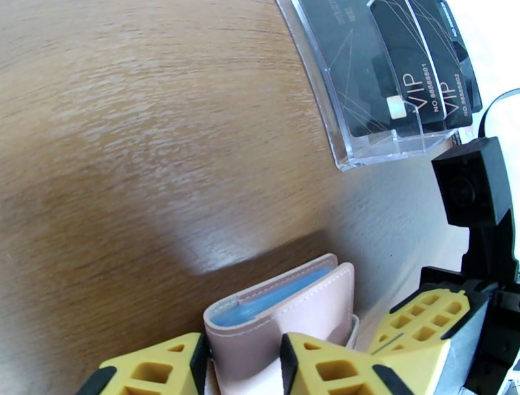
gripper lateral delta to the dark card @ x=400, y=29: Right by 68mm
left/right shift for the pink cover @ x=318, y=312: Right by 25mm
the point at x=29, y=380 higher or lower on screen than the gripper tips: Lower
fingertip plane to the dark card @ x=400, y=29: 60mm
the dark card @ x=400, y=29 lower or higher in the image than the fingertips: Higher
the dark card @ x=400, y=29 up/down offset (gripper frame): Up by 115mm
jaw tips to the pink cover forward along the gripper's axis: 12mm
